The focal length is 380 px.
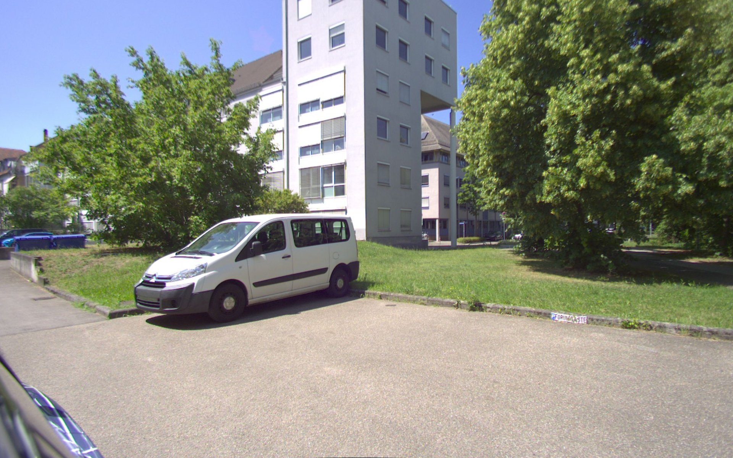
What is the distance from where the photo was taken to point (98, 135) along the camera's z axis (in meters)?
14.1

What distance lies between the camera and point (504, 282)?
27.6ft

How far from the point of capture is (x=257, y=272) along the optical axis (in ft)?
22.7

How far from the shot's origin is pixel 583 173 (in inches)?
381

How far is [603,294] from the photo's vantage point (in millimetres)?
6946

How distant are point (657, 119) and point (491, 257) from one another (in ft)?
25.9

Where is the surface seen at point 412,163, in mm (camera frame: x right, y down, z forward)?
(3904, -4687, 28861)

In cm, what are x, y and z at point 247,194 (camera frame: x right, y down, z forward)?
(-413, -118, 1391)

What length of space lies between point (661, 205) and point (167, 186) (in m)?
17.0

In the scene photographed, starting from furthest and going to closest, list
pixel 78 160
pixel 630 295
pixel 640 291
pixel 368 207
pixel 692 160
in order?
pixel 368 207 > pixel 78 160 > pixel 692 160 > pixel 640 291 > pixel 630 295

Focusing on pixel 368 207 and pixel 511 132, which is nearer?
pixel 511 132

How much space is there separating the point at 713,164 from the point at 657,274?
9.32 ft

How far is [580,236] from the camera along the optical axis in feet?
41.0

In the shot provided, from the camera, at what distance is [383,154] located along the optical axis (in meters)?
26.2

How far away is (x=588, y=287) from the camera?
7.62 meters

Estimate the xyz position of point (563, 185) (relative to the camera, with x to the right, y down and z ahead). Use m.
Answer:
(5.59, -1.14, 10.51)

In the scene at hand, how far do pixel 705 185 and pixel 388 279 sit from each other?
8663mm

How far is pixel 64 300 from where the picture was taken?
7.67 m

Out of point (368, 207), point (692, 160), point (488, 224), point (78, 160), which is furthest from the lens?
point (488, 224)

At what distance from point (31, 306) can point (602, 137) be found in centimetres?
1286

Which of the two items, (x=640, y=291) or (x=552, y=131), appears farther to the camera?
(x=552, y=131)

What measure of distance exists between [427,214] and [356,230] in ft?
144

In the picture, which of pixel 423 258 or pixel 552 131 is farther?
pixel 423 258
